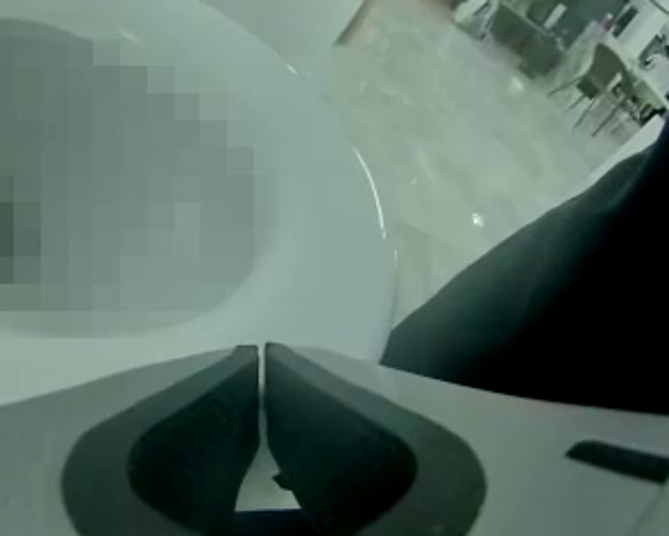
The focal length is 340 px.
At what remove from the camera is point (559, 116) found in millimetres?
2433

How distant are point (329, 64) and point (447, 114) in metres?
0.569

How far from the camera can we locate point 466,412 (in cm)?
8.2

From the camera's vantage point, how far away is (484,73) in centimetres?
200.3

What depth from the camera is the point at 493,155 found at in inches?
54.63

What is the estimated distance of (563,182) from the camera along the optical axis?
167.1 centimetres

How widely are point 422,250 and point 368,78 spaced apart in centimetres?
74.8

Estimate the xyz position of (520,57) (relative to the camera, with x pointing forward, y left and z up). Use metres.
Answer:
(2.913, -1.955, 1.924)

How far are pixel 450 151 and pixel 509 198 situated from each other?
0.956 feet

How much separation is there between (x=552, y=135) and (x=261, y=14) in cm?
214.5

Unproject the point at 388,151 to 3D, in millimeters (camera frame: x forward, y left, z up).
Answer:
(1019, -175, 347)

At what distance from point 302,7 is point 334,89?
458mm

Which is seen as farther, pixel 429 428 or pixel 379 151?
pixel 379 151

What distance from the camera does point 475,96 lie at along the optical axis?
1663 mm

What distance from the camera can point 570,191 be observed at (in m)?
1.658

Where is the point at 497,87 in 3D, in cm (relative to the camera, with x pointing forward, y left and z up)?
(196.7, -109.3, 107.4)

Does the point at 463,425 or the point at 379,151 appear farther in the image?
the point at 379,151

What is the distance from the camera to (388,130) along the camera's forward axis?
107.9cm

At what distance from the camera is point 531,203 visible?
1.342 m

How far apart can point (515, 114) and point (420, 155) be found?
1195 millimetres
